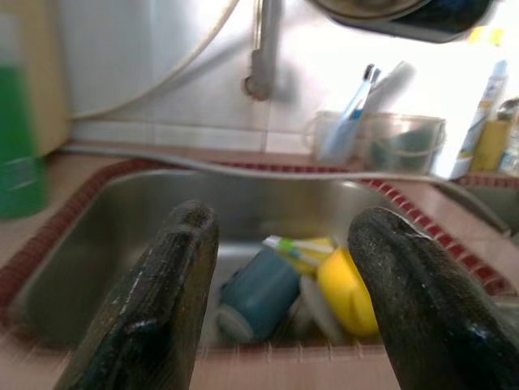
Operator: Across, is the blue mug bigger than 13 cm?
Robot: Nope.
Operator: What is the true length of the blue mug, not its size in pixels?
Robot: 11.5 cm.
